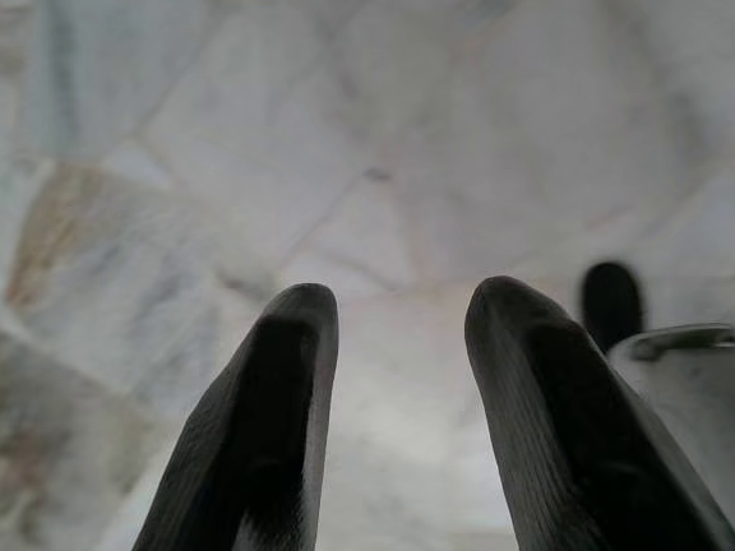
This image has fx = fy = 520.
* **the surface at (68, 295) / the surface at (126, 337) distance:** 132 millimetres
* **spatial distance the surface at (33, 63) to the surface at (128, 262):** 388 millimetres
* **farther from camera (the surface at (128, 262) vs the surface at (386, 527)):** the surface at (128, 262)
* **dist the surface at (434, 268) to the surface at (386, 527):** 356 millimetres
